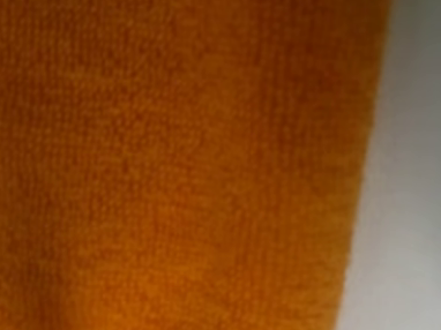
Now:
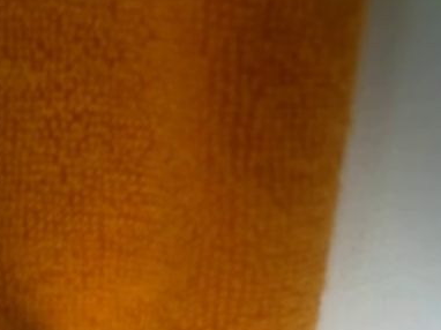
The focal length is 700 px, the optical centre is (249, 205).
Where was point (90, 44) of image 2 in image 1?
[157, 54]
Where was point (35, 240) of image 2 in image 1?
[101, 222]
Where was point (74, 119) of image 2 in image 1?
[136, 118]
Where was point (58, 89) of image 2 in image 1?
[124, 92]
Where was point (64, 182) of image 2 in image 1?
[125, 172]
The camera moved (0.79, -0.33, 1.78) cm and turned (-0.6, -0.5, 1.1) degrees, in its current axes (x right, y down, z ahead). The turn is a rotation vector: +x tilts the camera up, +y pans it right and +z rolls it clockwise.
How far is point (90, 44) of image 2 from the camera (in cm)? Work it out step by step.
In image 1: (157, 54)
Lens distortion: small
With the camera's turn undone = (157, 54) rotated by (0.6, 0.5, -1.1) degrees = (160, 48)
Shift in x = 160 - 90 = 70 px
Pixels from centre = 160 - 249 = -89 px
Depth = (focal length * move right - pixels from centre * move ahead) / shift = (700 * 0.79 - (-89) * 1.78) / 70 = (553 - (-158.42)) / 70 = 711.42 / 70 = 10.2 cm
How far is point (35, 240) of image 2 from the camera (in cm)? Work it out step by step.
In image 1: (101, 222)
Lens distortion: small
With the camera's turn undone = (101, 222) rotated by (0.6, 0.5, -1.1) degrees = (108, 217)
Shift in x = 108 - 35 = 73 px
Pixels from centre = 108 - 249 = -141 px
Depth = (focal length * move right - pixels from centre * move ahead) / shift = (700 * 0.79 - (-141) * 1.78) / 73 = (553 - (-250.98)) / 73 = 803.98 / 73 = 11.0 cm
